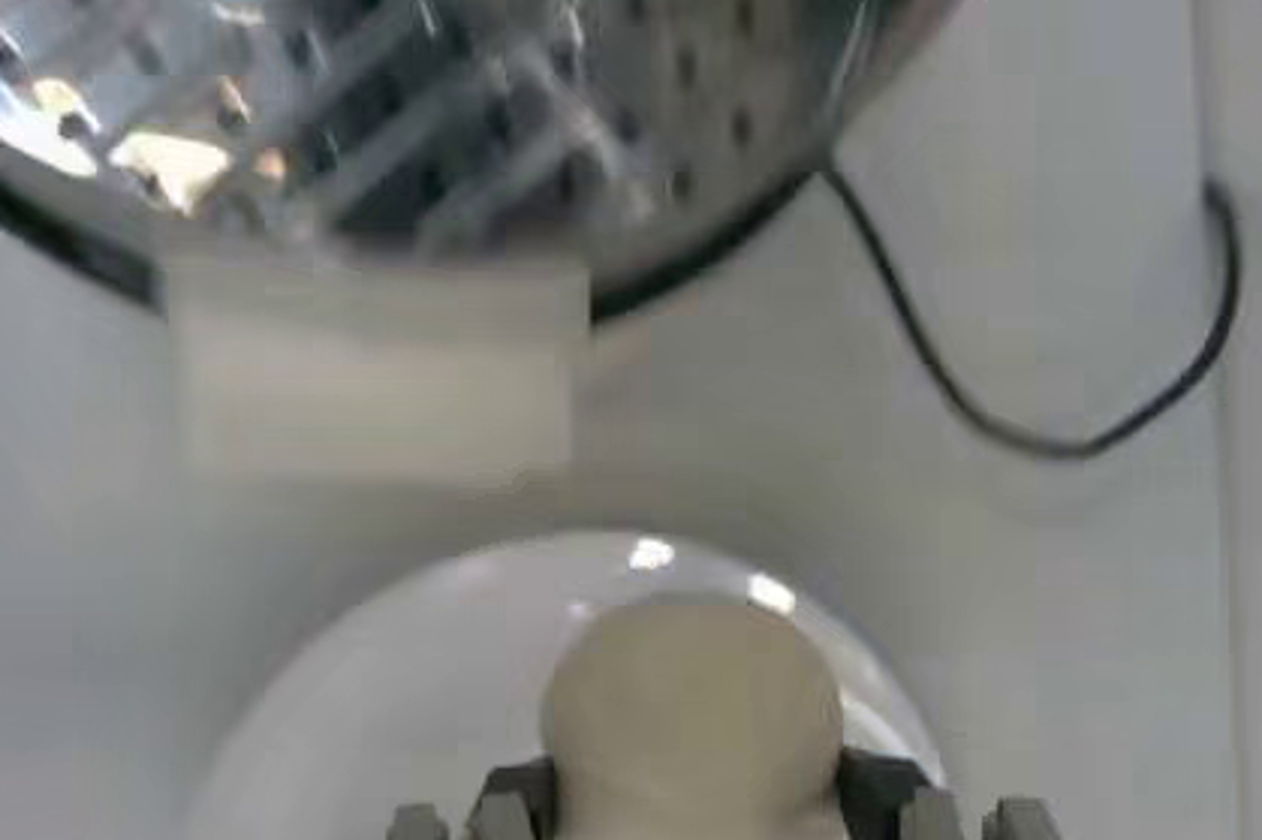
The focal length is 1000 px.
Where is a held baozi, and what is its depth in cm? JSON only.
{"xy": [691, 724], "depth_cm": 22.5}
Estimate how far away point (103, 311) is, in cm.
37.4
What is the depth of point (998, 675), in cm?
44.2
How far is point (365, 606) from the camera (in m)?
0.370
